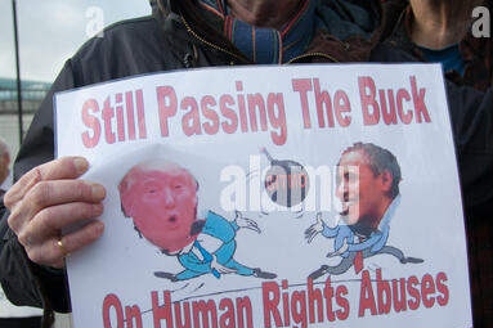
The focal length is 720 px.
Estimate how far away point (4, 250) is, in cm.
78.7
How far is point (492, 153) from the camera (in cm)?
82.3
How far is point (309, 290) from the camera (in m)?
0.75
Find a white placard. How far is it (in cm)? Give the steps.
Pixel: (264, 211)
Endpoints: (67, 257), (457, 196)
Span in the image = √((457 − 67)² + (257 − 196)²) = 395 px
Physical span ≈ 41.0 cm
Distance from the camera = focal length × physical span ÷ span in the image = 720 × 41.0 ÷ 395 = 74.7 cm
